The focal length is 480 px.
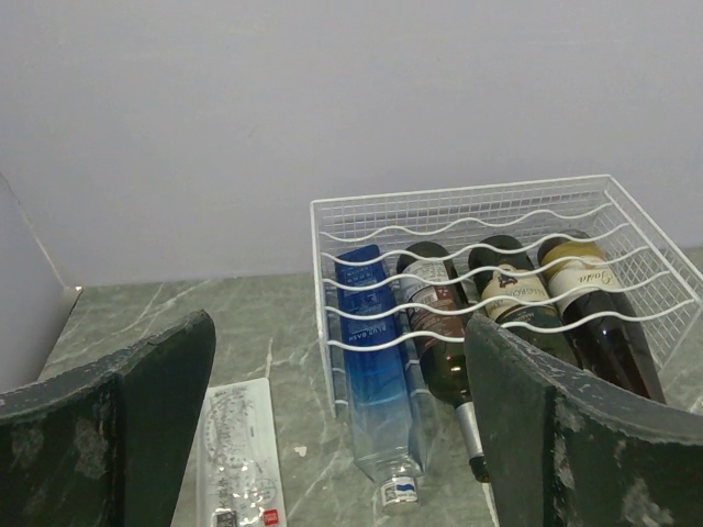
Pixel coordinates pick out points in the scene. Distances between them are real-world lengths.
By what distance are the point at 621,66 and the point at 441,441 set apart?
1.493 ft

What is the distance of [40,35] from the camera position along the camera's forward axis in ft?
1.580

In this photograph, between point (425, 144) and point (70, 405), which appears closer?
point (70, 405)

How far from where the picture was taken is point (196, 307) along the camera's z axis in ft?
2.128

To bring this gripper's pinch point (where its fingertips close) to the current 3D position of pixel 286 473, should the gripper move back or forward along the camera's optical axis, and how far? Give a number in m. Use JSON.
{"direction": "forward", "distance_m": 0.323}

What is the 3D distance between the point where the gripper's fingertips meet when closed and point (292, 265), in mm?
543

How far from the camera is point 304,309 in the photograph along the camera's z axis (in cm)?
63.6

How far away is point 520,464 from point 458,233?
521 mm

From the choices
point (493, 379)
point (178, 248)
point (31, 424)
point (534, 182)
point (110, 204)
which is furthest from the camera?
point (178, 248)

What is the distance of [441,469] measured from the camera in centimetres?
46.7

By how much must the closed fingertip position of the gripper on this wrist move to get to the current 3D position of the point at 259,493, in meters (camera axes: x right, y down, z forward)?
(-0.084, 0.203, 0.305)

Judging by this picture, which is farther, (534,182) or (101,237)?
(101,237)

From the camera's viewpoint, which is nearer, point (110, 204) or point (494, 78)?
point (494, 78)

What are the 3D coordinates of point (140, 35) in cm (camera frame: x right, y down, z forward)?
(-21.6, -23.3, 48.5)

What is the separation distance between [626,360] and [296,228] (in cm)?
42.2

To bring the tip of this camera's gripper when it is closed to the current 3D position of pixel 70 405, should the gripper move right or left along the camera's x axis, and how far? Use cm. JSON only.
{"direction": "left", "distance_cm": 4.0}

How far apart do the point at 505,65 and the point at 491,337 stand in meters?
0.477

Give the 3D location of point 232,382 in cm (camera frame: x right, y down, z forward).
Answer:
(-13.9, 13.9, 55.4)

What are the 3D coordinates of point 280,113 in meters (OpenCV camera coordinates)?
(-0.081, -0.171, 0.544)

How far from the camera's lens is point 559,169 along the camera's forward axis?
60.2 cm

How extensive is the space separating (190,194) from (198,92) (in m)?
0.135

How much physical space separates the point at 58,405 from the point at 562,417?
0.083m

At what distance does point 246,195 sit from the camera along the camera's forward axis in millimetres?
611

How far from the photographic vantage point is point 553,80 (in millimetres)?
527

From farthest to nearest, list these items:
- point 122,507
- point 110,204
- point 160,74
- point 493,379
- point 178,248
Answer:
point 178,248 → point 110,204 → point 160,74 → point 493,379 → point 122,507

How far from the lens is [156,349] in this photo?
10.7 centimetres

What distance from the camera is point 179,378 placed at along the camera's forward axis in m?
0.118
